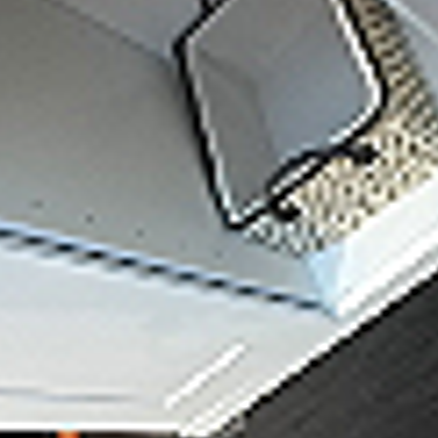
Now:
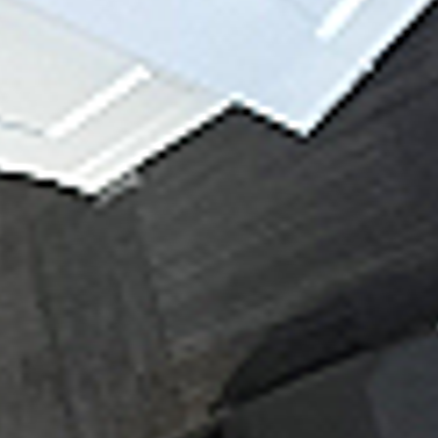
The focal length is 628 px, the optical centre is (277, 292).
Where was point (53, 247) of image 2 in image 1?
out of view
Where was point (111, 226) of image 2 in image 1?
out of view
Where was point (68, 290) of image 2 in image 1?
out of view
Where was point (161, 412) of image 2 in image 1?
out of view
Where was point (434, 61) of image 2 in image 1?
out of view
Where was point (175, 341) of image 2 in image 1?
out of view
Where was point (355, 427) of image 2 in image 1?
out of view
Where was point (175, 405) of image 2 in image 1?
out of view
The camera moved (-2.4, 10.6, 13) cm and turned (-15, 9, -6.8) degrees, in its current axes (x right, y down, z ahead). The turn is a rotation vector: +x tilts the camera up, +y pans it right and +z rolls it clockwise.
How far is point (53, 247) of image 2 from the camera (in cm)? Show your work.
In image 1: out of view, so can't triangulate
Depth ≈ 110.7 cm
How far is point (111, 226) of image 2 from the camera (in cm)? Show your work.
In image 1: out of view, so can't triangulate
Depth ≈ 103.6 cm
